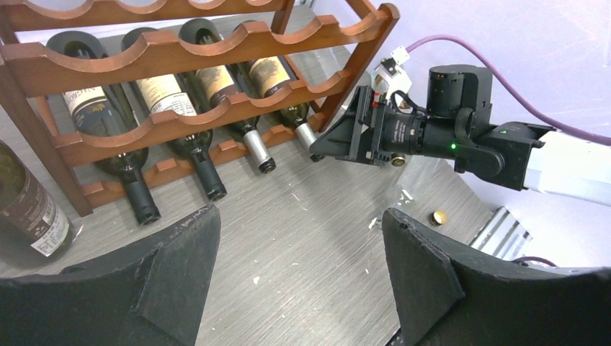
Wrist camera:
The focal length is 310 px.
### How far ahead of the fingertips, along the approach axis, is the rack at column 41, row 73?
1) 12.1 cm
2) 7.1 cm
1)

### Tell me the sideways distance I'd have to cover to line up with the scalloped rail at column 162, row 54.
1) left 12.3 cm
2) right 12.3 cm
1)

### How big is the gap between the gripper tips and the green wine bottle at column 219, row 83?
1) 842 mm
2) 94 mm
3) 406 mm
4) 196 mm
3)

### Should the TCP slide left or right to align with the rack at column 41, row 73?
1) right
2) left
2)

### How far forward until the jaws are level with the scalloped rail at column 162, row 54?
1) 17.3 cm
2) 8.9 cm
1)

